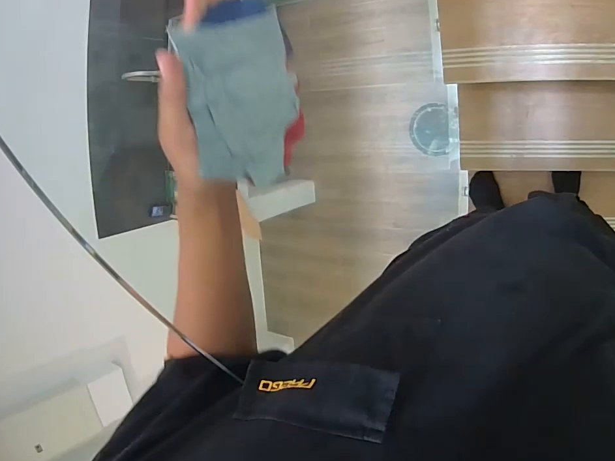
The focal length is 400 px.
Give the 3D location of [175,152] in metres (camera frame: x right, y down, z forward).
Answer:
(-0.097, -0.055, 0.279)

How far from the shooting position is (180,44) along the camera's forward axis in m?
0.254

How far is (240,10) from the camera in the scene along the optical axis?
29.2 centimetres

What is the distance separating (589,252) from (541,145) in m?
0.741

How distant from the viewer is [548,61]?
72.8 cm

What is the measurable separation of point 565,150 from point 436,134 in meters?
1.212

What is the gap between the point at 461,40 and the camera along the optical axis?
0.835 meters

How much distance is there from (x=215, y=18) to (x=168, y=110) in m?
0.084

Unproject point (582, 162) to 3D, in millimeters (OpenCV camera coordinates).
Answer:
(760, -159, 914)

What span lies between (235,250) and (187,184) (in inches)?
3.62

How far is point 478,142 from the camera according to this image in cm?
107.6

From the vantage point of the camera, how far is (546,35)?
715 mm

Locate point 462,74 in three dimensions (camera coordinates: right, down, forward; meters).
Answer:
(0.376, -0.367, 0.864)

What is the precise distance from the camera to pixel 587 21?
2.137 feet

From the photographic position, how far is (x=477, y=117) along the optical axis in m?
1.038

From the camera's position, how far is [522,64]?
0.769 meters
